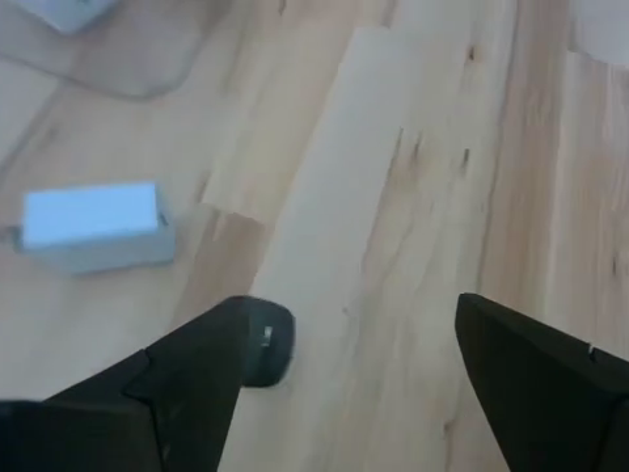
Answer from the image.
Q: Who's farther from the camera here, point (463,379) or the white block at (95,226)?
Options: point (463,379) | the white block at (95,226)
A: point (463,379)
